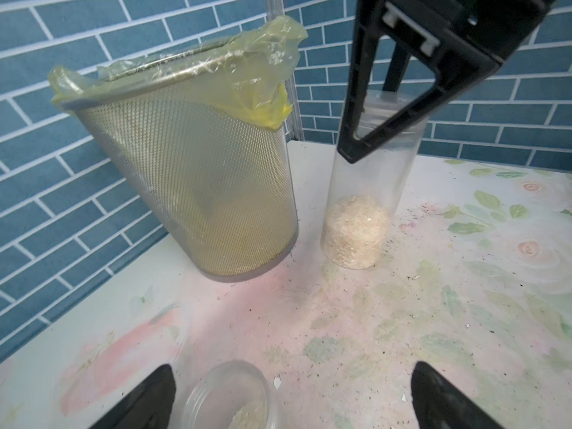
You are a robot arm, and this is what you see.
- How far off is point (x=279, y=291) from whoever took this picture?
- 36 centimetres.
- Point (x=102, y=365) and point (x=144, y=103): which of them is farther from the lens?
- Point (x=102, y=365).
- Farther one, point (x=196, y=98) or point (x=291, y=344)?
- Point (x=291, y=344).
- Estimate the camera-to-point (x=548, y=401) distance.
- 21 centimetres.
